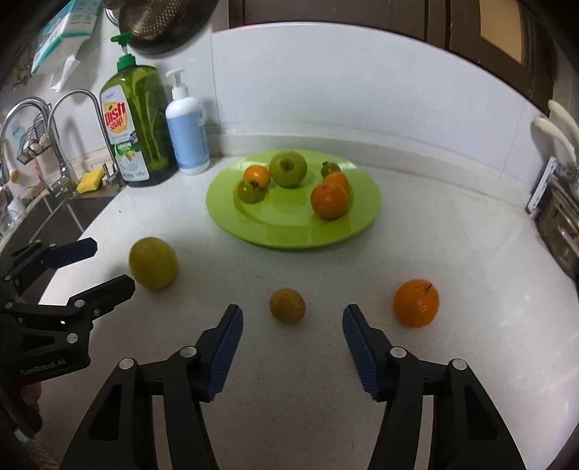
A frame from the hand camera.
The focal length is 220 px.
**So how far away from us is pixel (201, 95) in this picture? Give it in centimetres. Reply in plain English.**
Along the camera's viewing axis, pixel (201, 95) is 31.4cm out.

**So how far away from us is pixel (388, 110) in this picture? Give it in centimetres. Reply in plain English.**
Along the camera's viewing axis, pixel (388, 110) is 29.3cm out.

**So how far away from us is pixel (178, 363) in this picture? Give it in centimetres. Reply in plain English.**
Along the camera's viewing axis, pixel (178, 363) is 6.5cm out.

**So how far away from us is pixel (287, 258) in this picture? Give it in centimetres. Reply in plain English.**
Along the camera's viewing axis, pixel (287, 258) is 21.9cm out.

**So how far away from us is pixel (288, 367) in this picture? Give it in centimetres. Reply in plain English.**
Along the camera's viewing axis, pixel (288, 367) is 14.8cm out.

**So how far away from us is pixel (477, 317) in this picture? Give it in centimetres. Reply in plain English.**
Along the camera's viewing axis, pixel (477, 317) is 16.3cm out.

